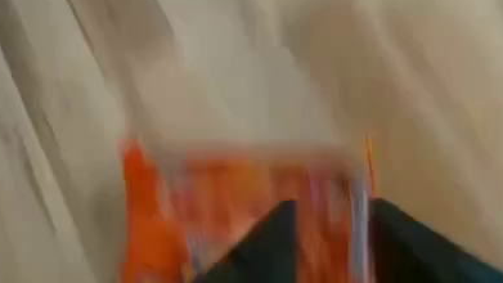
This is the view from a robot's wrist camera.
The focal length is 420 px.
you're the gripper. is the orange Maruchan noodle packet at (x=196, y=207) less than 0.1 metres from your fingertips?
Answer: Yes
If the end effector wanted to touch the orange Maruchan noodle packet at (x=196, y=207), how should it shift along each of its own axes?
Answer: 0.048 metres to the left, 0.021 metres down, 0.042 metres forward
